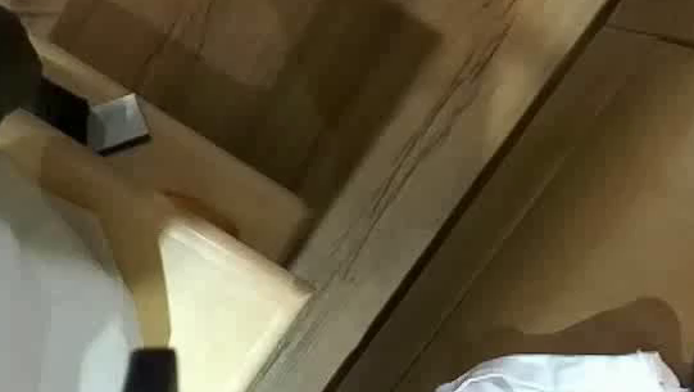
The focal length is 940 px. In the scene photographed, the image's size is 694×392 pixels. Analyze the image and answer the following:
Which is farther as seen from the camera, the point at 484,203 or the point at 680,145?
the point at 484,203

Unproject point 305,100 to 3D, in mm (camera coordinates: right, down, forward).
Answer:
(-58, -127, 1295)

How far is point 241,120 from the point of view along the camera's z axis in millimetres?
1300

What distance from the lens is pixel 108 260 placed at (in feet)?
2.725

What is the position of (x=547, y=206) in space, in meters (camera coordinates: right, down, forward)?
(0.197, 0.012, 0.962)

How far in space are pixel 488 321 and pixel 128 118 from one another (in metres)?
0.487

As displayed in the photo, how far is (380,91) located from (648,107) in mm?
467

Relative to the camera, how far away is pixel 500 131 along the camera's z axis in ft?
4.291

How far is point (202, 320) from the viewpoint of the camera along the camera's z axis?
34.37 inches

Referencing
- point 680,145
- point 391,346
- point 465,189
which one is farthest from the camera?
point 465,189

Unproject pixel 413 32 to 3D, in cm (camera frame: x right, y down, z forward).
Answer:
(8.5, -21.2, 127.8)

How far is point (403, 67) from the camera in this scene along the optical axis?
128.8 cm

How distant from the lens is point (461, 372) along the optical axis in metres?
0.932

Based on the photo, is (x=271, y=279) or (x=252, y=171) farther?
(x=252, y=171)

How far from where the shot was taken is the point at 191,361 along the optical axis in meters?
0.882

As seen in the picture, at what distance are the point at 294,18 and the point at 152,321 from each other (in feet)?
1.780

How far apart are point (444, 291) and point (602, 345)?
247 millimetres

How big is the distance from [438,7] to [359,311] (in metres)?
0.433

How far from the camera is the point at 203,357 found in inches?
34.67

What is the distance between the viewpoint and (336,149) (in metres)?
1.312

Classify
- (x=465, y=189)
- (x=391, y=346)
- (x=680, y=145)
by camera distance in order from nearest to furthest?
(x=680, y=145) → (x=391, y=346) → (x=465, y=189)

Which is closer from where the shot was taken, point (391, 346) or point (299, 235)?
point (391, 346)

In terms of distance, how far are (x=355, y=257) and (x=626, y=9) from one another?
1.561 ft
